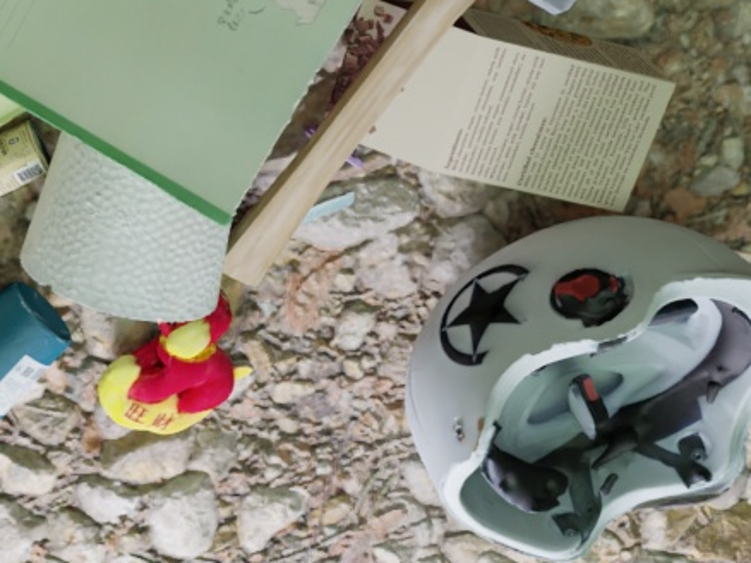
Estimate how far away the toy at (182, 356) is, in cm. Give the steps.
Opposite edges: (101, 410), (231, 308)
Actual span ≈ 11.6 cm
Span in pixels = √((231 - 101)² + (410 - 308)²) = 165 px
Focal length ≈ 1570 px
Distance = focal length · actual span / span in pixels = 1570 · 11.6 / 165 = 110.4 cm
